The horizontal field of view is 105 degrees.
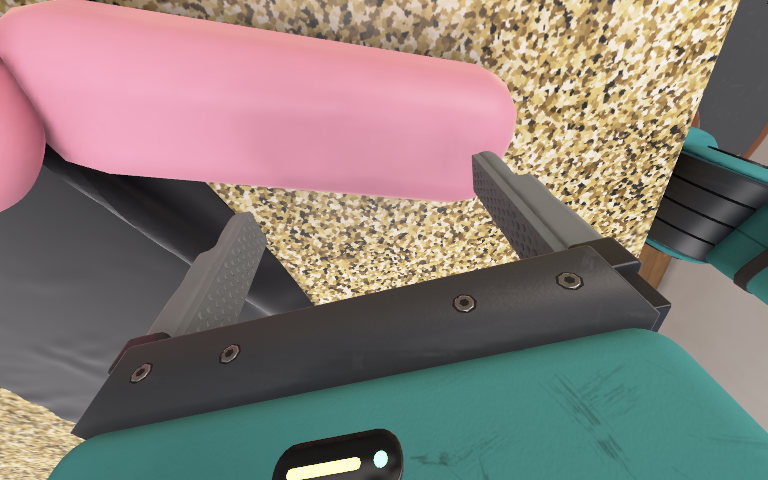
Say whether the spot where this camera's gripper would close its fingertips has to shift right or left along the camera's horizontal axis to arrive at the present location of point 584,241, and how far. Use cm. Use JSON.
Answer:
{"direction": "right", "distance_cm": 6.6}

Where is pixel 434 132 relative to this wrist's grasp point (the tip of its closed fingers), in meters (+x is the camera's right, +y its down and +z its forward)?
(0.040, -0.042, 0.022)

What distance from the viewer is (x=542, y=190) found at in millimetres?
105

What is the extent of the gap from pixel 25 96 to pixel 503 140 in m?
0.251

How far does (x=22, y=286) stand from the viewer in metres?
0.314

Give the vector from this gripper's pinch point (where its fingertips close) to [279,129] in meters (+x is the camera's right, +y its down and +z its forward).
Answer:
(-0.047, -0.041, 0.014)

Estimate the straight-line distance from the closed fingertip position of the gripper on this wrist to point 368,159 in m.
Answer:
0.042

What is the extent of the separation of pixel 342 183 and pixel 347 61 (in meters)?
0.069

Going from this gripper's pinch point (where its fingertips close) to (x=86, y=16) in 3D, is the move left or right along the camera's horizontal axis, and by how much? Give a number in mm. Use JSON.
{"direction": "left", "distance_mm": 134}

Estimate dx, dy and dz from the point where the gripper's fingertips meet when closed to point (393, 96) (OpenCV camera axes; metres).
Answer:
(0.016, -0.058, 0.012)

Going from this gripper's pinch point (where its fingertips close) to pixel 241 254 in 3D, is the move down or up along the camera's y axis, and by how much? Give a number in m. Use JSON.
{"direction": "down", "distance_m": 0.026}

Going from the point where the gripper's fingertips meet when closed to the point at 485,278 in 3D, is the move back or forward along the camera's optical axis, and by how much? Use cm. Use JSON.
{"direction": "back", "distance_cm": 8.7}

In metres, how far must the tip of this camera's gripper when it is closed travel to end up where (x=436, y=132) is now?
0.063

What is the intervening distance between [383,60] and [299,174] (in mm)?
82

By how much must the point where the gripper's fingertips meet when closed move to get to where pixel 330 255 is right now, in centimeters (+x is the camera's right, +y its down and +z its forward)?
(-4.8, 3.7, 17.6)

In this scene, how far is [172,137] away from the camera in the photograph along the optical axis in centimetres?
16.4

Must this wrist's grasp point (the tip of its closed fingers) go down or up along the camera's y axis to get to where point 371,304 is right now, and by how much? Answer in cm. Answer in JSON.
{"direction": "down", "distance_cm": 3.4}

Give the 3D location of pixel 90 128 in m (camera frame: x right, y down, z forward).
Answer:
(-0.155, -0.059, 0.158)

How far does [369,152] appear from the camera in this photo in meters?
0.178

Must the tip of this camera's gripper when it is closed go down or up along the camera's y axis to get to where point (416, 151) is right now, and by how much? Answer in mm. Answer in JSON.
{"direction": "up", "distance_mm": 33}
